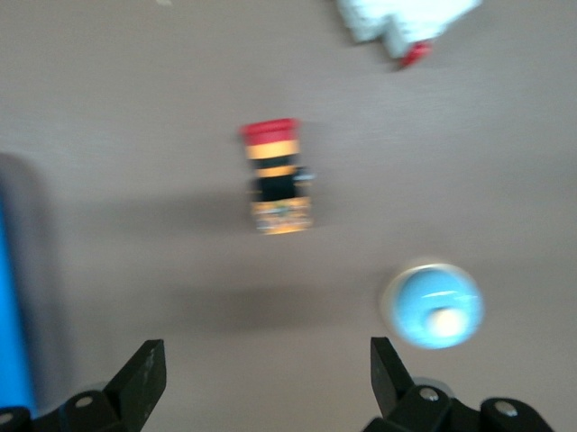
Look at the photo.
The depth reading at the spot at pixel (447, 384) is 28.2cm.
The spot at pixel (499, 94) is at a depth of 24.5cm.
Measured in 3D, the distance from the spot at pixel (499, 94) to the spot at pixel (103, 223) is 31.1cm.
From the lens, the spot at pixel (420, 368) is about 28.1cm away.
